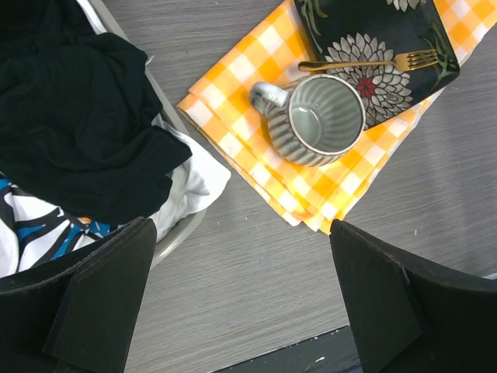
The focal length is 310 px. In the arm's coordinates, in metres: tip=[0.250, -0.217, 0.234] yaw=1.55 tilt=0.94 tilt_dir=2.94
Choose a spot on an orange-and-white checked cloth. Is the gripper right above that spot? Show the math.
Orange-and-white checked cloth: at (313, 196)
Spot straight below the gripper: (205, 213)
Error right in the image ≈ 0.139 m
Error up in the image ≈ 0.018 m
Image right, in the arm's axes = (cos(yaw), sin(yaw)) = (cos(1.55), sin(1.55)) = (0.021, 1.000)
Image up, in the arm's axes = (-sin(yaw), cos(yaw)) = (-1.000, 0.021)
Move = error right * image right + error up * image up = 0.139 * (0.021, 1.000) + 0.018 * (-1.000, 0.021) = (-0.015, 0.139) m
Target = tip + move = (0.250, -0.217) + (-0.015, 0.139) = (0.235, -0.078) m
Distance to move = sqrt((-0.015)^2 + 0.139^2) = 0.140 m
Lined up (within 0.02 m)? 0.140 >= 0.02, so no
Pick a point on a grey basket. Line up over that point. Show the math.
Grey basket: at (187, 224)
Spot straight below the gripper: (205, 213)
Error right in the image ≈ -0.017 m
Error up in the image ≈ -0.011 m
Image right, in the arm's axes = (cos(yaw), sin(yaw)) = (cos(1.55), sin(1.55)) = (0.021, 1.000)
Image up, in the arm's axes = (-sin(yaw), cos(yaw)) = (-1.000, 0.021)
Move = error right * image right + error up * image up = -0.017 * (0.021, 1.000) + (-0.011) * (-1.000, 0.021) = (0.011, -0.017) m
Target = tip + move = (0.250, -0.217) + (0.011, -0.017) = (0.261, -0.234) m
Distance to move = sqrt(0.011^2 + (-0.017)^2) = 0.02025 m
Lined up to begin with (within 0.02 m)? 0.02025 >= 0.02, so no
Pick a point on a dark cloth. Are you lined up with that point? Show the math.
Dark cloth: at (81, 147)
Spot straight below the gripper: (205, 213)
Error right in the image ≈ -0.106 m
Error up in the image ≈ 0.056 m
Image right, in the arm's axes = (cos(yaw), sin(yaw)) = (cos(1.55), sin(1.55)) = (0.021, 1.000)
Image up, in the arm's axes = (-sin(yaw), cos(yaw)) = (-1.000, 0.021)
Move = error right * image right + error up * image up = -0.106 * (0.021, 1.000) + 0.056 * (-1.000, 0.021) = (-0.058, -0.105) m
Target = tip + move = (0.250, -0.217) + (-0.058, -0.105) = (0.192, -0.322) m
Distance to move = sqrt((-0.058)^2 + (-0.105)^2) = 0.120 m
Lined up (within 0.02 m)? 0.120 >= 0.02, so no
